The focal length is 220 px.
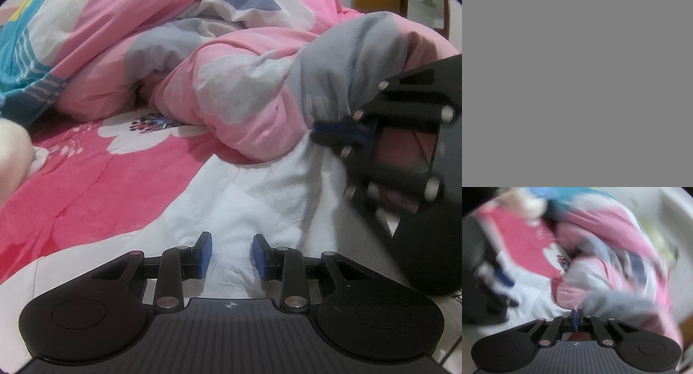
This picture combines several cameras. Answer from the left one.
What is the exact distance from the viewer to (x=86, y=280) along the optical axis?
6.1 centimetres

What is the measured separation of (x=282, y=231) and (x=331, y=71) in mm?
133

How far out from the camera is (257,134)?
0.184 metres

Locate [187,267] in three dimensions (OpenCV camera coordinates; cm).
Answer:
(-2.1, 3.8, 9.6)

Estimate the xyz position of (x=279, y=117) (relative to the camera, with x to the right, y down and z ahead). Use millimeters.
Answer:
(41, -61, 171)

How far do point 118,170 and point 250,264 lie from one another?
19.0 cm

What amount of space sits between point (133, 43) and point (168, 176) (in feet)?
0.759

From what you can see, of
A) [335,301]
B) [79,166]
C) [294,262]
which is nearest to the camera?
[335,301]

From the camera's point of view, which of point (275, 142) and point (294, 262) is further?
point (275, 142)

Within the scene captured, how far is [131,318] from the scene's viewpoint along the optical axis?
4.9 centimetres

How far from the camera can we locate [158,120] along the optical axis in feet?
1.129

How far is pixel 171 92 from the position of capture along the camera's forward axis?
28.5 cm

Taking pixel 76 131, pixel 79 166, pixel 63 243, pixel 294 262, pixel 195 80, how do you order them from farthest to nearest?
pixel 76 131 → pixel 79 166 → pixel 195 80 → pixel 63 243 → pixel 294 262

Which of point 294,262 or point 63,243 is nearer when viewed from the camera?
point 294,262

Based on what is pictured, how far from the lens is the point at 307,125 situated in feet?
0.540

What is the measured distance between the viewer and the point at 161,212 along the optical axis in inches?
7.19

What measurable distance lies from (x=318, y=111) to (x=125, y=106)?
14.00 inches

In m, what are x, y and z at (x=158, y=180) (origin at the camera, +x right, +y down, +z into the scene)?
(-0.078, -0.009, 0.217)

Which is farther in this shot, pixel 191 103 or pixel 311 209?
pixel 191 103

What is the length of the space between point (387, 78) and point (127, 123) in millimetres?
377

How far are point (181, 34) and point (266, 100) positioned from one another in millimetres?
229

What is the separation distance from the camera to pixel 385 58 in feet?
0.333

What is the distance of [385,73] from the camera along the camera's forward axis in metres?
0.110
